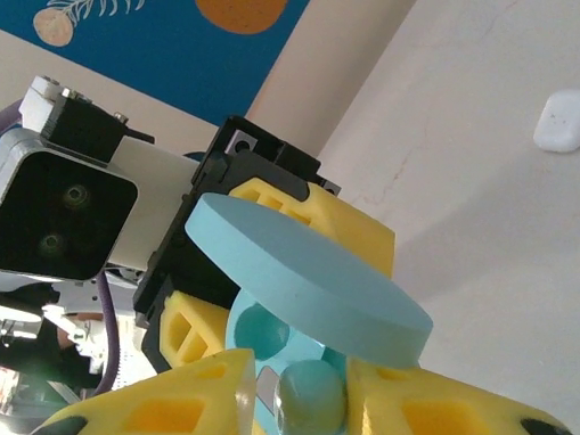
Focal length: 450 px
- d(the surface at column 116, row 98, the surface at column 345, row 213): 65 centimetres
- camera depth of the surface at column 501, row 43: 51 centimetres
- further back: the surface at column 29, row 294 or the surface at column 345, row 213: The surface at column 29, row 294
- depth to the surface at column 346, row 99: 80 centimetres
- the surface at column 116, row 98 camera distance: 69 centimetres
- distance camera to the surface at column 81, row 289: 48 centimetres
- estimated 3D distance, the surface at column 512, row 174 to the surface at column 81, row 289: 47 centimetres
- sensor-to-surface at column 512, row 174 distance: 45 centimetres
